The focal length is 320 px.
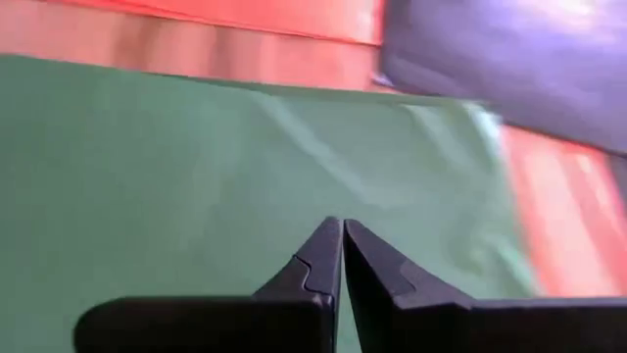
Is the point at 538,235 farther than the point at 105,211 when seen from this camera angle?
Yes

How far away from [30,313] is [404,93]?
21.5 centimetres

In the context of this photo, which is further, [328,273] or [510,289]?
[510,289]

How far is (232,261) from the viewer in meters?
0.14

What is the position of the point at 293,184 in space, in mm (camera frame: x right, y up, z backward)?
(-11, -4, -165)

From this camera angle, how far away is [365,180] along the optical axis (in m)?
0.17

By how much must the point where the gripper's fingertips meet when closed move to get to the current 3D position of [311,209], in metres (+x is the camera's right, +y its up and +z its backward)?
(-0.012, 0.002, -0.053)

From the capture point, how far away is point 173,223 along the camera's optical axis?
0.14 metres

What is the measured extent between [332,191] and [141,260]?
0.310ft

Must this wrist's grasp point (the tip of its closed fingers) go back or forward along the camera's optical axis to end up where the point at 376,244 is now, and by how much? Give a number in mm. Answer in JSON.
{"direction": "back", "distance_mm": 27}

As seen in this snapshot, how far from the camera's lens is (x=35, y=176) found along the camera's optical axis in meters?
0.14

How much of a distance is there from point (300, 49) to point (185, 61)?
0.07 metres

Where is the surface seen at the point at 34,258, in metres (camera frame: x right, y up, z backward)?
(-0.113, -0.033, -0.128)

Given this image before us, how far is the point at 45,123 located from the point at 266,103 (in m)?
0.11

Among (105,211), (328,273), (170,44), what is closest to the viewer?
(328,273)

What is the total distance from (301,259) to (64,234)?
119 millimetres

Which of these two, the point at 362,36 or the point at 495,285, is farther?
the point at 362,36

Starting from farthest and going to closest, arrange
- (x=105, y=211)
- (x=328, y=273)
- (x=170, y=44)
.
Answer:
(x=170, y=44), (x=105, y=211), (x=328, y=273)

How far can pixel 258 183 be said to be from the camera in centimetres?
16.1

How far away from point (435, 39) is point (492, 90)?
2.16 inches

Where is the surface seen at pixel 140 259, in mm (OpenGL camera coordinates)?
(-75, -35, -136)

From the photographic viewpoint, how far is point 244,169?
16.2 cm

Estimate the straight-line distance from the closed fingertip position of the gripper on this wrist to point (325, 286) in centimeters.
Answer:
4.9

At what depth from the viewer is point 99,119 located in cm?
15.4

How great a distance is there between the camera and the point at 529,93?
234 mm

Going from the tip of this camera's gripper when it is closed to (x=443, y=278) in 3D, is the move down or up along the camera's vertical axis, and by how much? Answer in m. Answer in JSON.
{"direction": "down", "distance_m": 0.034}

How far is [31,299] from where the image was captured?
0.12 m
